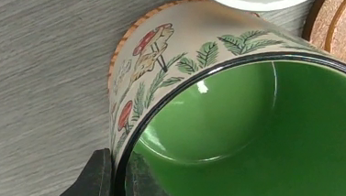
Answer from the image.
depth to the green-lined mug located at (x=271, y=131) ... 204 mm.
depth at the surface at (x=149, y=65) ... 149 mm.
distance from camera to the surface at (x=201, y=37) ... 147 mm.
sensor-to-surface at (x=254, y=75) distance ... 203 mm.
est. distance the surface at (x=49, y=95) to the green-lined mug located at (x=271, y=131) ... 133 mm.
